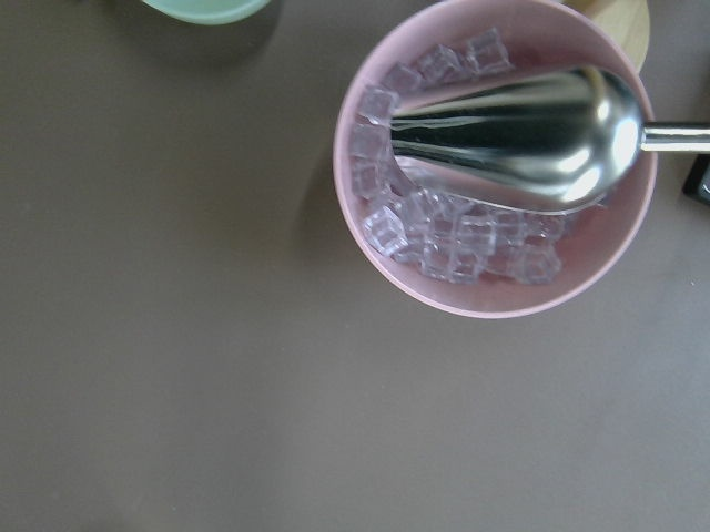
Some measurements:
(1) At which pixel can you see a pink bowl, and how far away, in centimeters?
Solution: 568,251, 35.4cm
(2) From this vantage point, how far off is pixel 134,400, in centimeters?
Solution: 40.8cm
(3) camera to pixel 120,431 distance pls
Answer in centimeters.
Solution: 40.9cm
